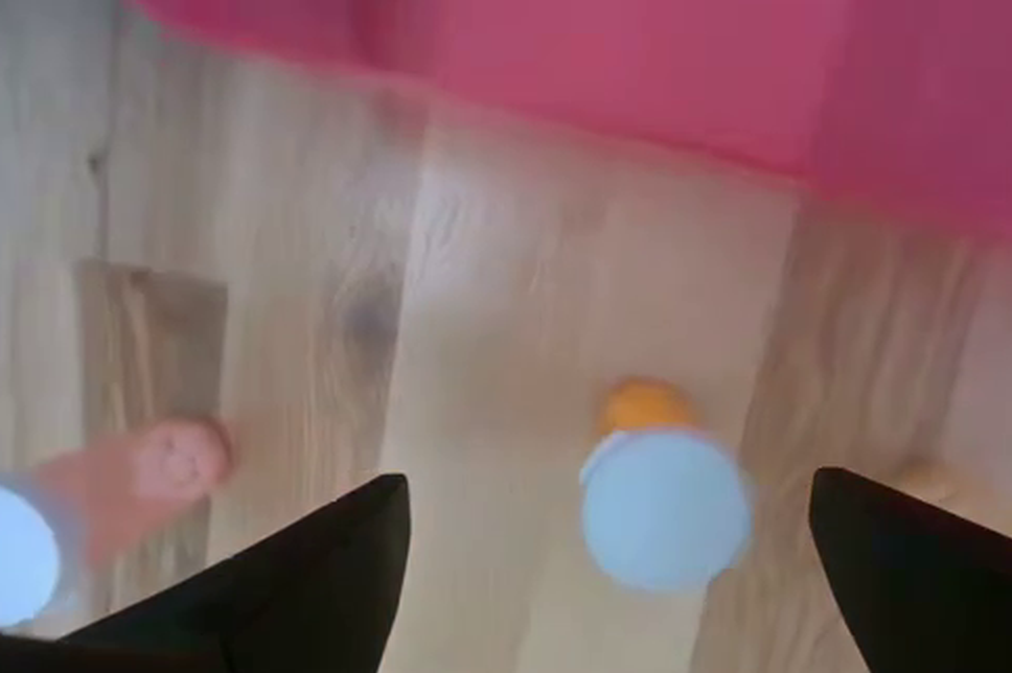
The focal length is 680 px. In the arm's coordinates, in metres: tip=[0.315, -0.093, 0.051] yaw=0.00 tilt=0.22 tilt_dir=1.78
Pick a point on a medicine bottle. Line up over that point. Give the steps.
Medicine bottle: at (663, 511)
Going straight down, the gripper lands at: (605, 501)
Error right in the image ≈ 0.009 m
Error up in the image ≈ 0.000 m
Image right, in the arm's axes = (cos(yaw), sin(yaw)) = (cos(0.00), sin(0.00)) = (1.000, 0.000)
Image up, in the arm's axes = (-sin(yaw), cos(yaw)) = (0.000, 1.000)
Move = error right · image right + error up · image up = 0.009 · (1.000, 0.000) + 0.000 · (0.000, 1.000) = (0.009, 0.000) m
Goal = tip + move = (0.315, -0.093) + (0.009, 0.000) = (0.324, -0.093) m
Distance to move = √(0.009² + 0.000²) = 0.009 m
Lined up before moving (within 0.02 m)? 0.009 < 0.02, so yes
